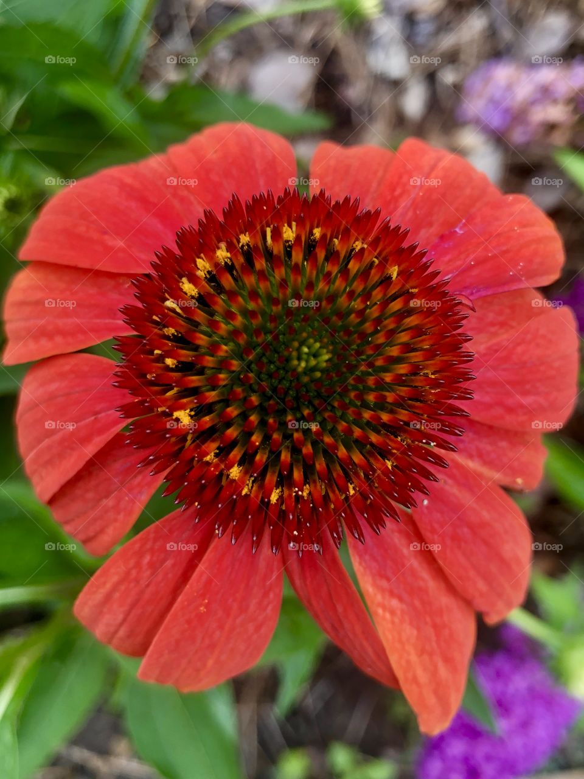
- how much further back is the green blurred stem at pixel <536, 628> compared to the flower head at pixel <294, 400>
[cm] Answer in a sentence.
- With the flower head at pixel <294, 400> set to zero depth, the green blurred stem at pixel <536, 628> sits at 4.7 cm.
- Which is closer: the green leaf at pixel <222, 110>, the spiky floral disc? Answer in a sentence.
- Looking at the green leaf at pixel <222, 110> and the spiky floral disc, the camera sits closer to the spiky floral disc.
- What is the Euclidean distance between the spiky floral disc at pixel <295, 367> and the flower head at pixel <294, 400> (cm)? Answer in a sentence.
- The segment joining the spiky floral disc at pixel <295, 367> and the flower head at pixel <294, 400> has a length of 0.4 cm.
